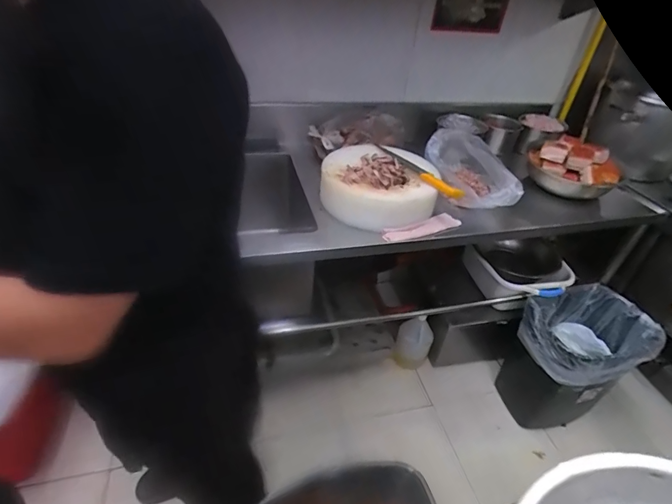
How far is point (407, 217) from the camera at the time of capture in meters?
1.12

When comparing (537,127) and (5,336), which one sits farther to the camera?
(537,127)

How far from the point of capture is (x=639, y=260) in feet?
4.99

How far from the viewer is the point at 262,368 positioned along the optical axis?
4.682 feet

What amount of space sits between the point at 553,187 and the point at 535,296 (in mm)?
380

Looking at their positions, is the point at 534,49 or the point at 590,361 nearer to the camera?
the point at 590,361

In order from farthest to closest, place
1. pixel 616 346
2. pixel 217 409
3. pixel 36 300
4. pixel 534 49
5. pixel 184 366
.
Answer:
1. pixel 534 49
2. pixel 616 346
3. pixel 217 409
4. pixel 184 366
5. pixel 36 300

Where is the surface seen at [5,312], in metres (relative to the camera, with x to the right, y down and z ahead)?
(-0.294, 0.054, 0.347)

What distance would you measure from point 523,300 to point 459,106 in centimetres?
77.3

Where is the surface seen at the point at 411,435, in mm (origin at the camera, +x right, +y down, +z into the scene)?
(286, 697, 1485)

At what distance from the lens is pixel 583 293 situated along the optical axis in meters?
1.44

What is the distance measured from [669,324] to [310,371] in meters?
1.33

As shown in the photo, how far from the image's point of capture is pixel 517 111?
1599 millimetres

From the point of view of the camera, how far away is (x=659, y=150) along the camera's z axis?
58.25 inches

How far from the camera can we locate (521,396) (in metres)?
1.43

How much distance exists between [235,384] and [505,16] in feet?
5.33

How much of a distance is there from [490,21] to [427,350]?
4.262ft

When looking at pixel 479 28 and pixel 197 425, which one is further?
pixel 479 28

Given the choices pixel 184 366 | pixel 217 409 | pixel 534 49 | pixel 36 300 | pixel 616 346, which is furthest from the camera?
pixel 534 49

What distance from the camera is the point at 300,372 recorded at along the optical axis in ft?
4.85

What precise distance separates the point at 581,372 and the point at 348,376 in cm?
78.3

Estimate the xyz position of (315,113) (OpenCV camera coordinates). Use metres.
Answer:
(-0.070, -0.473, 1.333)

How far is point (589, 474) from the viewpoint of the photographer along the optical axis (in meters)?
0.38
